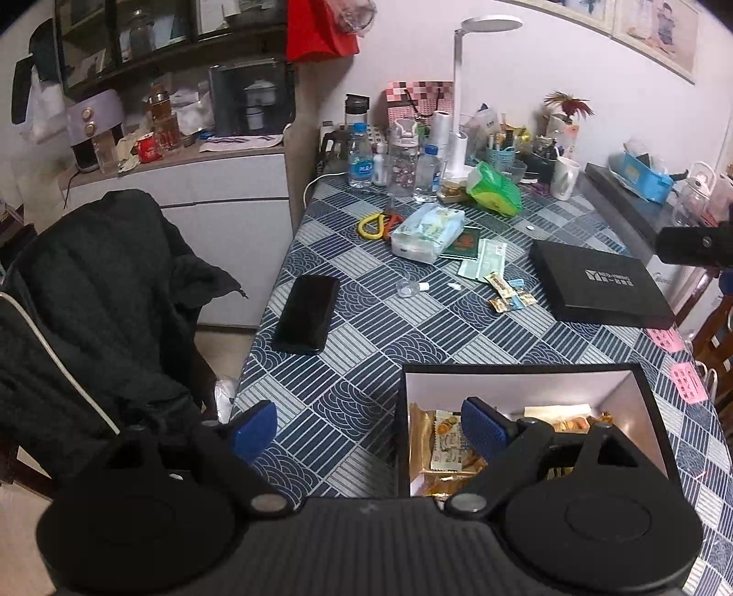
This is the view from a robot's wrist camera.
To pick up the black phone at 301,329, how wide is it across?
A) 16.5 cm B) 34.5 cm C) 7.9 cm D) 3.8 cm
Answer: C) 7.9 cm
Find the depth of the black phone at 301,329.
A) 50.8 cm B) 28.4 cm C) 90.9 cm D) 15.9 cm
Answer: A) 50.8 cm
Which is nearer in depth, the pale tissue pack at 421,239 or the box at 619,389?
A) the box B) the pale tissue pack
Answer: A) the box
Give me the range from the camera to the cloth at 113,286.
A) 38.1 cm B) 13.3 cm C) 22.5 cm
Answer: A) 38.1 cm
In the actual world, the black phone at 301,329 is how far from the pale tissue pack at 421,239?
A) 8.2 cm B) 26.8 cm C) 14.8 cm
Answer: B) 26.8 cm
